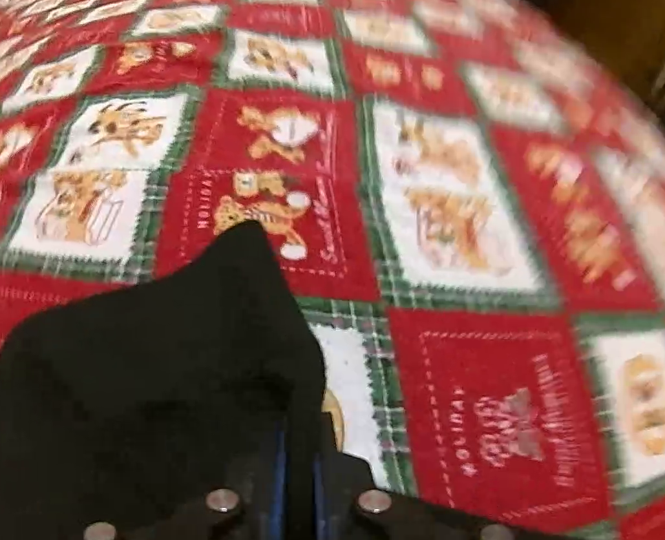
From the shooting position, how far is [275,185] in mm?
188

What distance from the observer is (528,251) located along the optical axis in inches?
7.39

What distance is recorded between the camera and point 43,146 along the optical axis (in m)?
0.189

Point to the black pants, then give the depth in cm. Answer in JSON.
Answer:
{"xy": [130, 401], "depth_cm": 11.6}

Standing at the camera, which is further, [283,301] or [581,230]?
[581,230]

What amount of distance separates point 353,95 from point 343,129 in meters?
0.043

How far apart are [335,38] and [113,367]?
303 mm

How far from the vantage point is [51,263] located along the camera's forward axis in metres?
0.147

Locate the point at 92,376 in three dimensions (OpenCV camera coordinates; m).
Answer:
(-0.085, 0.036, 0.118)

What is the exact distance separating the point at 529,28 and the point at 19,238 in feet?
2.101

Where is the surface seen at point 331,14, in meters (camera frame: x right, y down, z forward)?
(0.005, -0.257, 0.337)

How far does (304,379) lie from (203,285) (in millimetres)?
53

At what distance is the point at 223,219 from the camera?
173 mm

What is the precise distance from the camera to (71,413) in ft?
0.356

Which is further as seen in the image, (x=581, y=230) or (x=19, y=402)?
(x=581, y=230)

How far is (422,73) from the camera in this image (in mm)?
282

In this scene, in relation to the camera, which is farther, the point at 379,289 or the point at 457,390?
the point at 379,289

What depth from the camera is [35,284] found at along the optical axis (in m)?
0.139
